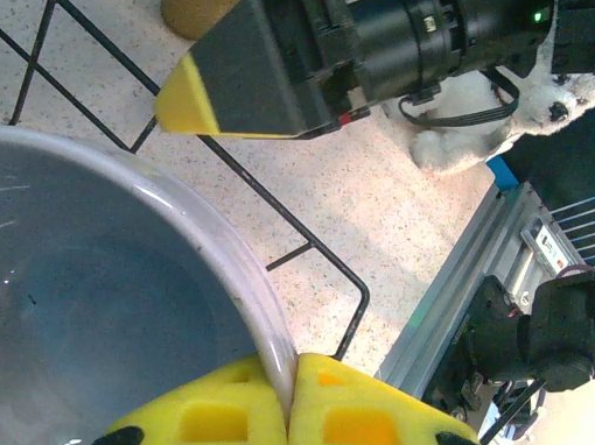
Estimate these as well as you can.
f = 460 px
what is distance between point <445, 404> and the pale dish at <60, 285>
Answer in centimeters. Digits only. 40.7
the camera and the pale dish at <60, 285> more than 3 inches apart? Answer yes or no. Yes.
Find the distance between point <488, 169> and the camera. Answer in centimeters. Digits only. 64.6
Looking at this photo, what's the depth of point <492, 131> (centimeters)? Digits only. 49.4
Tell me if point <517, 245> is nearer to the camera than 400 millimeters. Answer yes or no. No.
